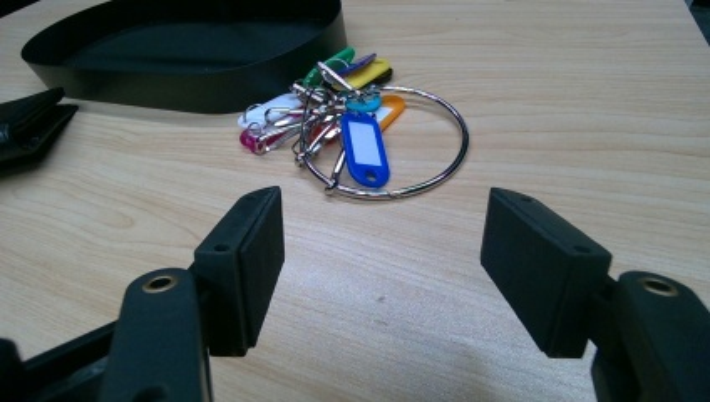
Q: Pixel [329, 111] and pixel [372, 223]: which is further from the camera?
A: pixel [329, 111]
Q: Measure pixel [372, 223] to pixel [329, 111], straight line. In inches, please. Roughly is fine. Digits only.
A: 3
Q: If you measured from the camera, would pixel [491, 293] or pixel [672, 116] be closer?
A: pixel [491, 293]
Q: In terms of distance from the camera, by what margin does pixel [267, 384] exceed pixel [225, 332] (inches)? Roughly is fine. Digits only.
A: 2
Q: What depth does the camera see pixel [352, 305] at (inches)? Roughly is fine. Digits only.
A: 5
Q: Calculate the distance from pixel [352, 305] to pixel [225, 332]. In inches, please. Roughly is fine. Digits only.
A: 3
